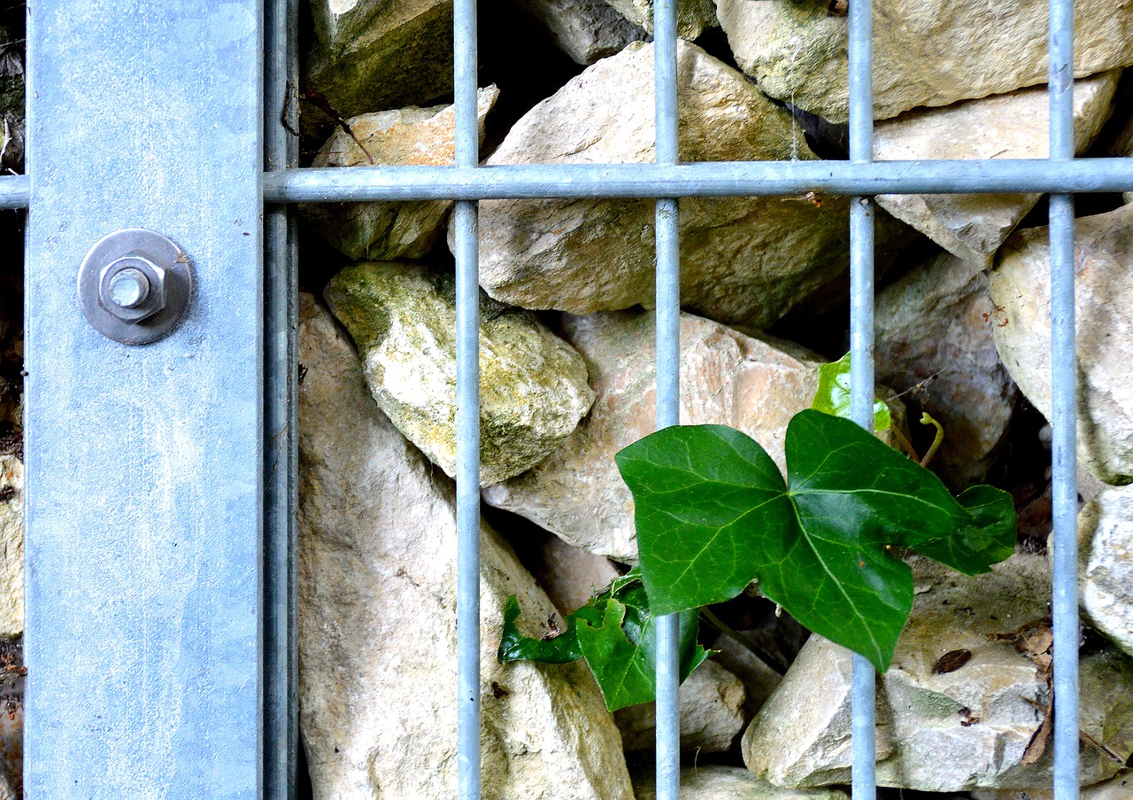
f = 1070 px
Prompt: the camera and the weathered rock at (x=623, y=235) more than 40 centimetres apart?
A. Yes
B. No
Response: B

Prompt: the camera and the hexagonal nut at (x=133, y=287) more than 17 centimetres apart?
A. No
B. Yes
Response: B

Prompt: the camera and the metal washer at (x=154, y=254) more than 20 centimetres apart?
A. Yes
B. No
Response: A

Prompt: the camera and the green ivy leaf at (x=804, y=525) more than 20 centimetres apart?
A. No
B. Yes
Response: B

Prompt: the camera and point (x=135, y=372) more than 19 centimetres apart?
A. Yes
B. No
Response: A

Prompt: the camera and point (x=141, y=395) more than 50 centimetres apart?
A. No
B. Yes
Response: A

